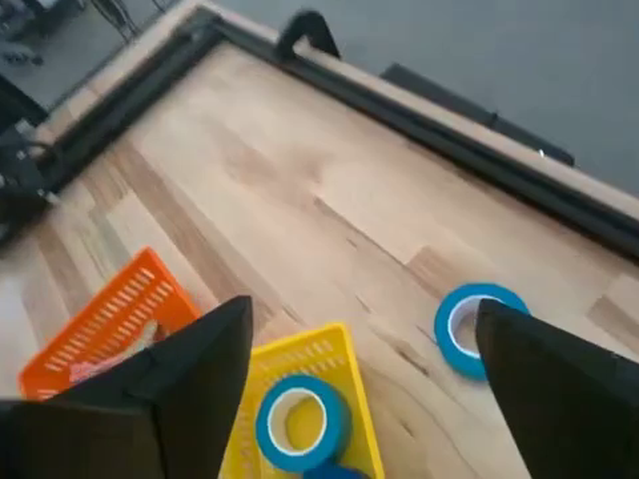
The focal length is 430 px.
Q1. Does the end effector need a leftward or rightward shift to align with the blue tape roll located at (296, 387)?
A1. left

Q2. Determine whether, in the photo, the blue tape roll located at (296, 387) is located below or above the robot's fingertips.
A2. below

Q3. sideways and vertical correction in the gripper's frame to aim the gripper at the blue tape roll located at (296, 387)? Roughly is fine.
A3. left 1 in, then down 6 in

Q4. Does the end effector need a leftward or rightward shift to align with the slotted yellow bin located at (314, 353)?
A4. left

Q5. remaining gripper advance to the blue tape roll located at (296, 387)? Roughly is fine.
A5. roughly 6 in

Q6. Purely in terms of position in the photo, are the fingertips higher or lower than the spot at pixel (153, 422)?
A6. higher

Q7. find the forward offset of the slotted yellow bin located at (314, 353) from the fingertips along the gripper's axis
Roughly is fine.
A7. roughly 6 in

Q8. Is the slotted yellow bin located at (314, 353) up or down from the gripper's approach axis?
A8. down

